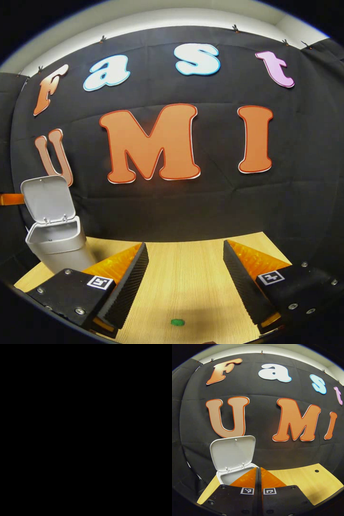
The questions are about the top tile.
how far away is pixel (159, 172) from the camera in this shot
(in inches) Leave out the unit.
23.6
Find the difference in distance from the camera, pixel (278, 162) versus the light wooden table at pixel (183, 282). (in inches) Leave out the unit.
6.4
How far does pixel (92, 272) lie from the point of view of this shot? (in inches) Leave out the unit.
3.2
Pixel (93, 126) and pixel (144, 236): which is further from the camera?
pixel (144, 236)
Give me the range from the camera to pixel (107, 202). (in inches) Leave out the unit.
23.1
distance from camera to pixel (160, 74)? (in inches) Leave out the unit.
19.8
